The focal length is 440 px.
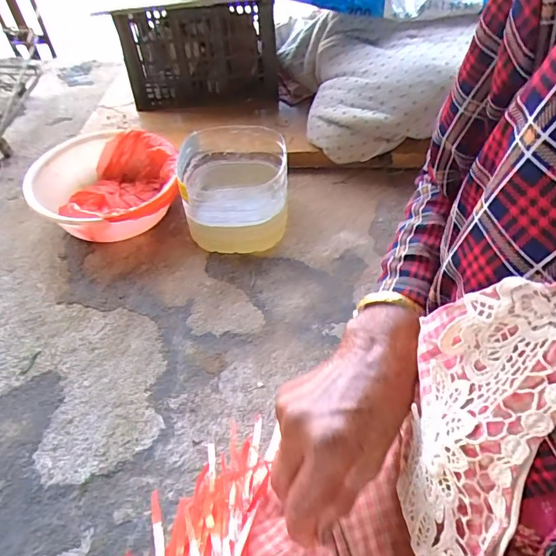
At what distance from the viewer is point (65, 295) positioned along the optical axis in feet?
3.257

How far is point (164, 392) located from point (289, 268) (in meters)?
0.400

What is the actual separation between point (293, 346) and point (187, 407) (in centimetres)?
24.1

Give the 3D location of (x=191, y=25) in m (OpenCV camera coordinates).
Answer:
(-0.229, -0.673, 1.163)

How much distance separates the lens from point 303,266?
1.045 m

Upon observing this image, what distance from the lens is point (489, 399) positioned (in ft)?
0.683

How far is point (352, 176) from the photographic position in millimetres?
1237

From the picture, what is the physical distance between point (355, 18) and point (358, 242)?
2.040 feet

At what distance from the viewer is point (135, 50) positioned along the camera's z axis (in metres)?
1.289

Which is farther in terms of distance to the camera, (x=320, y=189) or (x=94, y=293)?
(x=320, y=189)

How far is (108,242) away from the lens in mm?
1111

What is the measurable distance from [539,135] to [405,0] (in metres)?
1.187

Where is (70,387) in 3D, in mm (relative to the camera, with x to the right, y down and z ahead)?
(-402, 213, 849)

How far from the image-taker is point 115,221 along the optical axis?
98.8 centimetres

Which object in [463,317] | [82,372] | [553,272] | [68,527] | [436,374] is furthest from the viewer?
[82,372]

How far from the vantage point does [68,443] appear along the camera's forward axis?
77.8 centimetres

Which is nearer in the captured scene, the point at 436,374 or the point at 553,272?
the point at 553,272

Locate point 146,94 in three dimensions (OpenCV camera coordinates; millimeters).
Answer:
(-420, -589, 1402)

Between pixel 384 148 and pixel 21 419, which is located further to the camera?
pixel 384 148

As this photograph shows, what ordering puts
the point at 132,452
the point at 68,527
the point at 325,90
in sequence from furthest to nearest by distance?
the point at 325,90, the point at 132,452, the point at 68,527

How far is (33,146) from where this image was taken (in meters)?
1.391

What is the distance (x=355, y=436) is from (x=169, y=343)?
71.6 cm

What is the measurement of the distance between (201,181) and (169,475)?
0.686 metres
